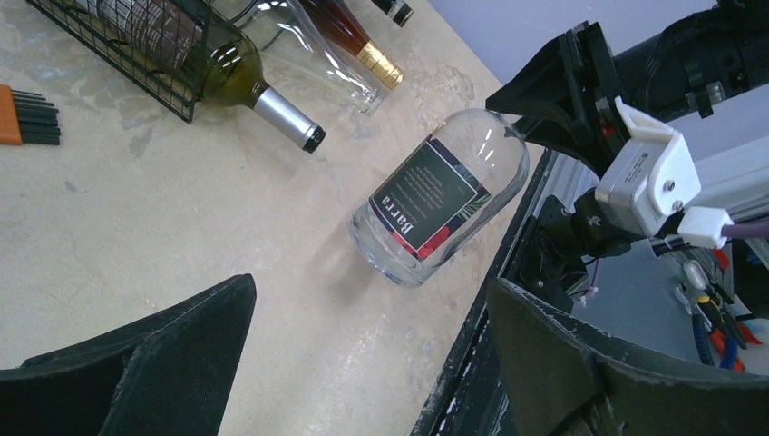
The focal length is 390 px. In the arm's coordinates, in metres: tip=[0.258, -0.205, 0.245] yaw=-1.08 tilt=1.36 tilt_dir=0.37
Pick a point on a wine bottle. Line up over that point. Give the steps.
Wine bottle: pixel (156, 26)
Going straight down, the gripper lands at: (240, 361)
Error right in the picture ≈ -0.129 m
Error up in the picture ≈ 0.244 m
Picture right, in the arm's axes = (cos(yaw), sin(yaw)) = (cos(-1.08), sin(-1.08)) = (0.471, -0.882)
Picture up, in the arm's axes = (-sin(yaw), cos(yaw)) = (0.882, 0.471)
Move = error right * picture right + error up * picture up = -0.129 * (0.471, -0.882) + 0.244 * (0.882, 0.471) = (0.154, 0.229) m
New position = tip + move = (0.258, -0.205) + (0.154, 0.229) = (0.412, 0.024) m
Length of the move = sqrt(0.154^2 + 0.229^2) = 0.276 m
Lined up already (within 0.02 m)? 0.276 >= 0.02, so no
